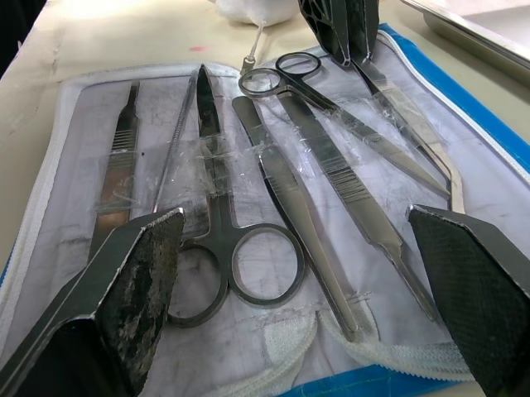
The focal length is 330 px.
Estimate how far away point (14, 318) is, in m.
0.085
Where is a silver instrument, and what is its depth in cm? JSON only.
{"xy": [290, 196], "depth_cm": 11.2}
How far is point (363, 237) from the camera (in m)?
0.102
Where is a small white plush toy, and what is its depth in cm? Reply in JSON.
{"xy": [266, 12], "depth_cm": 21.9}
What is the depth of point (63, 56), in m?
0.222
